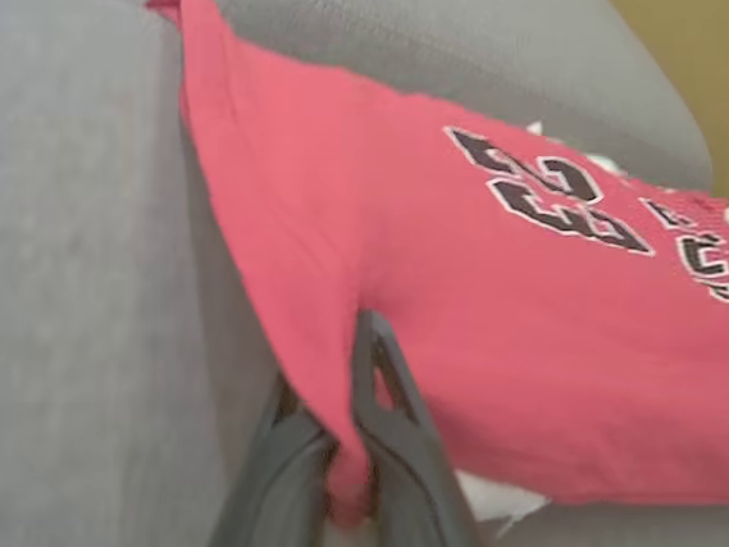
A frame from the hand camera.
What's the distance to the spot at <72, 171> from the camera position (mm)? 160 mm
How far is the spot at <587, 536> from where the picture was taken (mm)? 161 mm
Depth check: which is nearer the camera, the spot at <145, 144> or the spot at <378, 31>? The spot at <145, 144>
